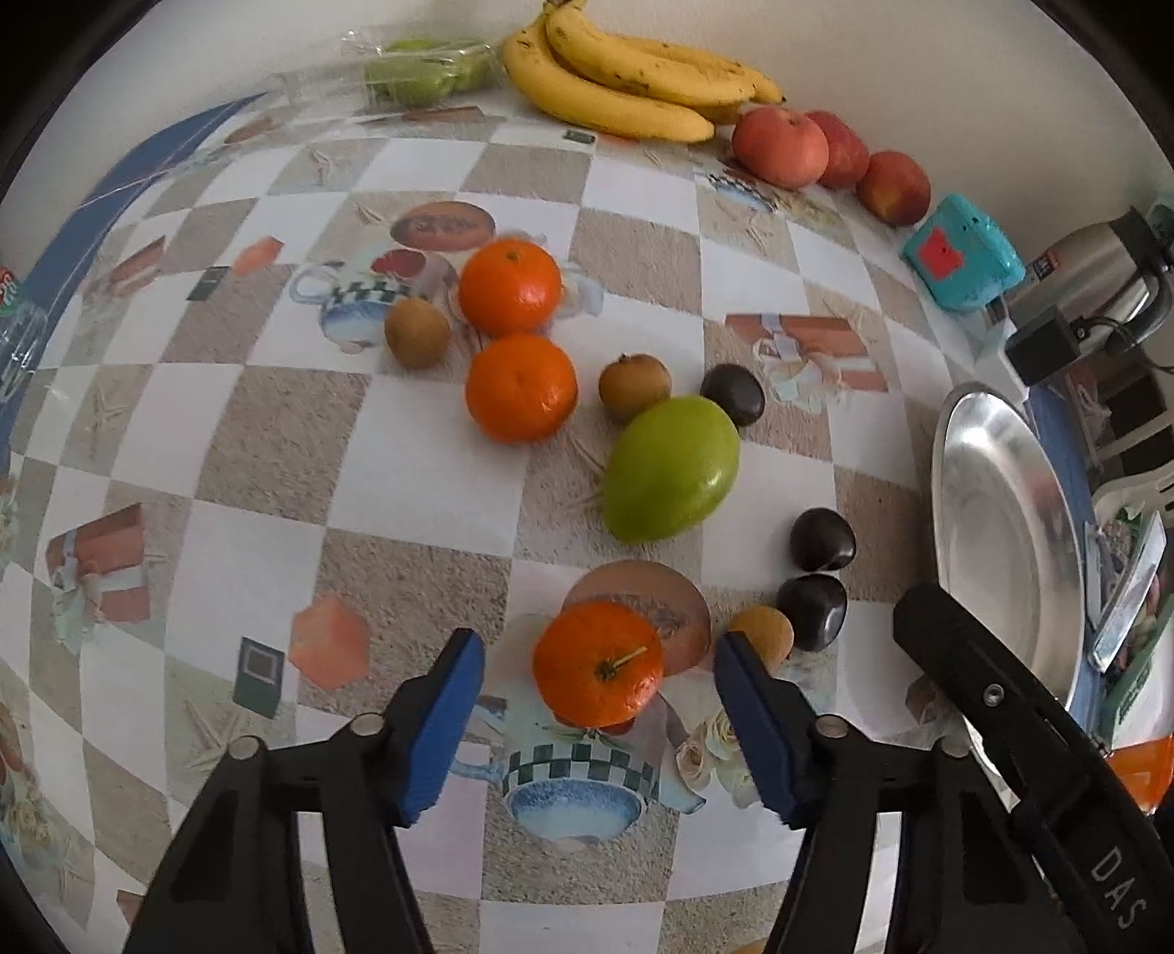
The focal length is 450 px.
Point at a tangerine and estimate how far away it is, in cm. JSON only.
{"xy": [511, 286], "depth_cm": 14.2}
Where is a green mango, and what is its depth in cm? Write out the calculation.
Pixel: (670, 472)
Edges: (609, 530), (725, 413)
Span in pixels = √((725 - 609)² + (530 - 413)²) = 165 px
Real span ≈ 5.2 cm
Depth = focal length × real span / span in pixels = 450 × 5.2 / 165 = 14.2 cm
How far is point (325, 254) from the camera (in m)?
0.16
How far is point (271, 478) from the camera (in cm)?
13.4
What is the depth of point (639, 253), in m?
0.19
